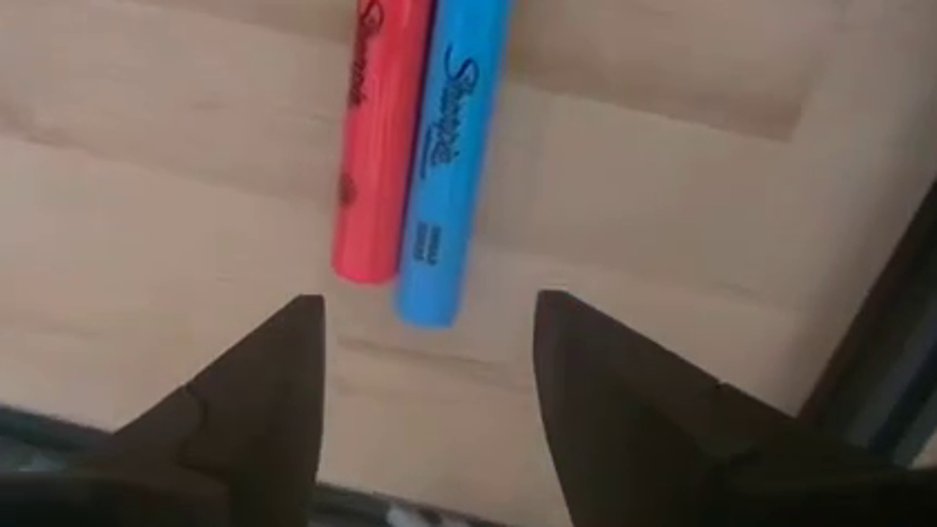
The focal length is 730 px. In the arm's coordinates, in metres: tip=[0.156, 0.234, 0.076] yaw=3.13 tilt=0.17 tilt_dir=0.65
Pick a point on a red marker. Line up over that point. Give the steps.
Red marker: pixel (389, 39)
Where the gripper would land: (457, 145)
Gap right in the picture ≈ -0.017 m
Gap up in the picture ≈ 0.024 m
Picture right, in the arm's axes = (cos(yaw), sin(yaw)) = (cos(3.13), sin(3.13)) = (-1.000, 0.012)
Picture up, in the arm's axes = (-sin(yaw), cos(yaw)) = (-0.012, -1.000)
Move = gap right × picture right + gap up × picture up = -0.017 × (-1.000, 0.012) + 0.024 × (-0.012, -1.000) = (0.017, -0.024) m
Target = tip + move = (0.156, 0.234) + (0.017, -0.024) = (0.173, 0.210) m
Length of the move = √(0.017² + (-0.024)²) = 0.029 m
Lined up to begin with (within 0.02 m)? 0.029 ≥ 0.02, so no
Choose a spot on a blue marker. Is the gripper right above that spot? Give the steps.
Blue marker: pixel (460, 94)
Where the gripper would land: (457, 145)
Gap right in the picture ≈ 0.000 m
Gap up in the picture ≈ 0.013 m
Picture right, in the arm's axes = (cos(yaw), sin(yaw)) = (cos(3.13), sin(3.13)) = (-1.000, 0.012)
Picture up, in the arm's axes = (-sin(yaw), cos(yaw)) = (-0.012, -1.000)
Move = gap right × picture right + gap up × picture up = 0.000 × (-1.000, 0.012) + 0.013 × (-0.012, -1.000) = (0.000, -0.013) m
Target = tip + move = (0.156, 0.234) + (0.000, -0.013) = (0.156, 0.221) m
Length of the move = √(0.000² + (-0.013)²) = 0.013 m
Lined up (within 0.02 m)? 0.013 < 0.02, so yes
